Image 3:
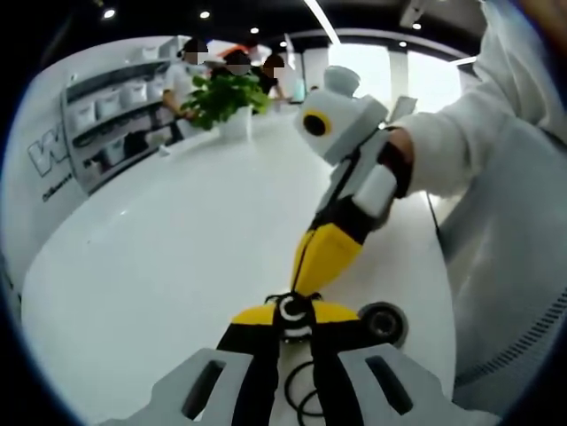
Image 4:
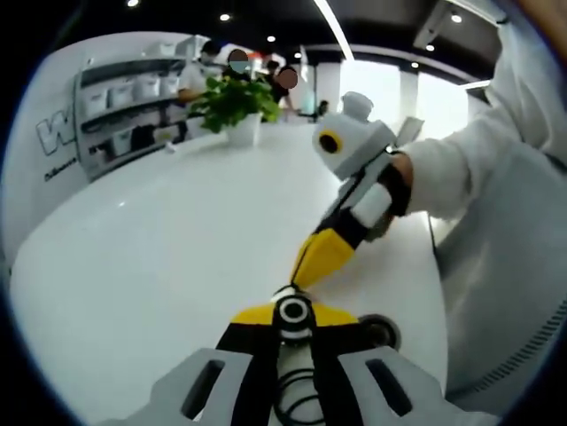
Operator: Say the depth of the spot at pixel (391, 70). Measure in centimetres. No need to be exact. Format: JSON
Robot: {"estimate_cm": 318}
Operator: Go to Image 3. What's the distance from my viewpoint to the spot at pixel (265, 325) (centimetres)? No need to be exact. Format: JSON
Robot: {"estimate_cm": 8}
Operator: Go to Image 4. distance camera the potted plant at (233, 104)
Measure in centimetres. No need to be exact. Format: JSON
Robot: {"estimate_cm": 58}
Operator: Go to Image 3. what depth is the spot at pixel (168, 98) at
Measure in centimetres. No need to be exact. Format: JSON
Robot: {"estimate_cm": 100}
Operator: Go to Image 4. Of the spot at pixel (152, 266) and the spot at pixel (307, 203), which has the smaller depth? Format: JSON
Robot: {"estimate": "spot at pixel (152, 266)"}
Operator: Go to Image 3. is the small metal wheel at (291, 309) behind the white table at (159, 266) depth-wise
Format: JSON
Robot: {"estimate": false}
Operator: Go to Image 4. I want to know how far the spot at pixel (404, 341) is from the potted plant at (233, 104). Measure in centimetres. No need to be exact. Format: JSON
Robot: {"estimate_cm": 75}
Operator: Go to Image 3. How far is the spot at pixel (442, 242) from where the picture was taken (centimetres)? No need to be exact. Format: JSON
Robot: {"estimate_cm": 17}
